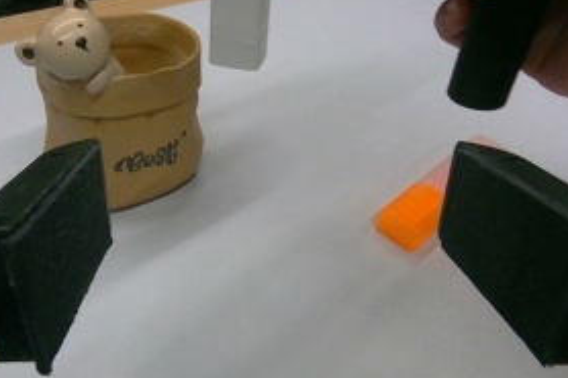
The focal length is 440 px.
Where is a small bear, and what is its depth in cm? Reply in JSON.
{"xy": [70, 56], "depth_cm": 16.6}
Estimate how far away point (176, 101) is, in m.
0.206
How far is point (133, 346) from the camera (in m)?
0.182
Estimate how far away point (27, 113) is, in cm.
29.4
